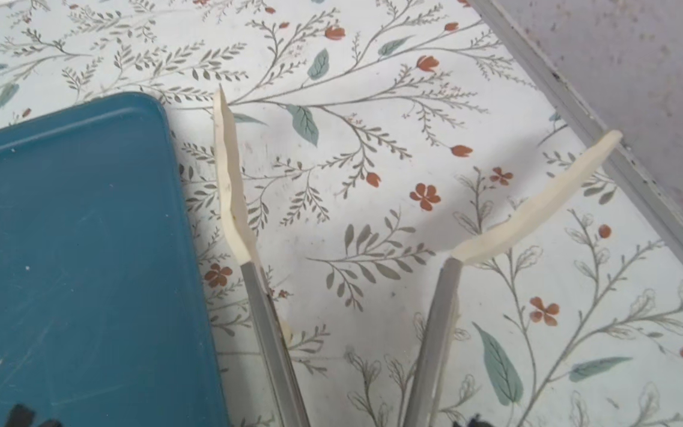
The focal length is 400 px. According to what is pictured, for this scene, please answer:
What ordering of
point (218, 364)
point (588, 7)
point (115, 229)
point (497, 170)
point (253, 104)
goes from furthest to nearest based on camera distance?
point (588, 7), point (253, 104), point (497, 170), point (115, 229), point (218, 364)

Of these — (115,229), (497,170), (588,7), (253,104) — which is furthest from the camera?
(588,7)

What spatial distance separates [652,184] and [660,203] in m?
0.015

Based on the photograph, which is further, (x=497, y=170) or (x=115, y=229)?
(x=497, y=170)

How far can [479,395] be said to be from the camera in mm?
197

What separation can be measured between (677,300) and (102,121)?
0.347 meters

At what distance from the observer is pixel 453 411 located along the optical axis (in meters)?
0.193

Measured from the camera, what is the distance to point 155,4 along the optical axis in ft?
1.112

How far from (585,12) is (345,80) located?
0.611 feet

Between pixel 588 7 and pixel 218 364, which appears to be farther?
pixel 588 7

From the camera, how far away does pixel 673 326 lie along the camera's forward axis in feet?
0.715

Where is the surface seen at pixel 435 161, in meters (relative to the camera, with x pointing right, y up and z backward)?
(0.054, 0.030, -0.261)

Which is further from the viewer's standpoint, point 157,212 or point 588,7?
point 588,7

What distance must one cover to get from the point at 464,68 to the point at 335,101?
92mm

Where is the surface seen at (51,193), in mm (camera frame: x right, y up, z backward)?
(-189, 13, -232)

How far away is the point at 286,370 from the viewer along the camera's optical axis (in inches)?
7.57

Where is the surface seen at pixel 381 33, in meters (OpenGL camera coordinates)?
(0.027, 0.129, -0.319)

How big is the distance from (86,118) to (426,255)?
9.67 inches

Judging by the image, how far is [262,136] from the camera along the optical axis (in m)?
0.268

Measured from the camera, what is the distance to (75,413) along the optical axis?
0.173 metres

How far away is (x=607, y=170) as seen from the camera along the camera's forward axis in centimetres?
26.1

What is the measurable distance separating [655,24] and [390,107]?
168mm

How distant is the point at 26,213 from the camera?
0.224m
